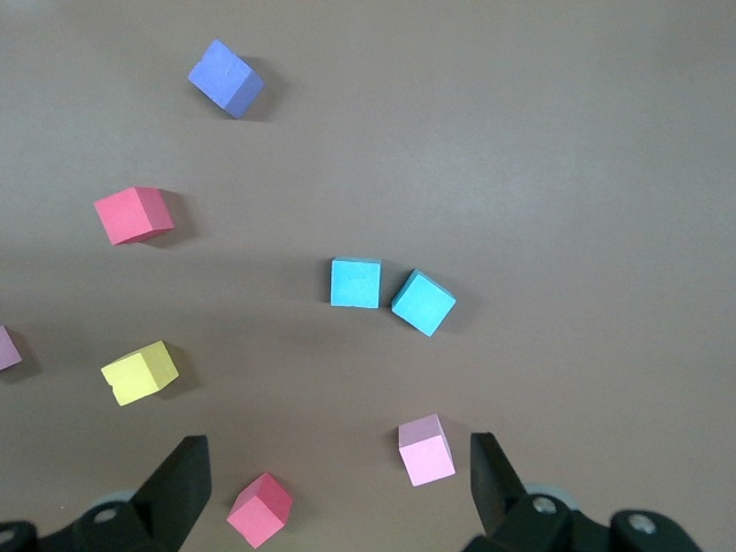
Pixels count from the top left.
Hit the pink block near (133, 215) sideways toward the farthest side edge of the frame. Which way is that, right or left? right
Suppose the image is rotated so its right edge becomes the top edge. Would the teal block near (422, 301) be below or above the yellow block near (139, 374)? above
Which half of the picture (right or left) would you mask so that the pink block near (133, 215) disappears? left
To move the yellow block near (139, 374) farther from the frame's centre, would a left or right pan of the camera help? right
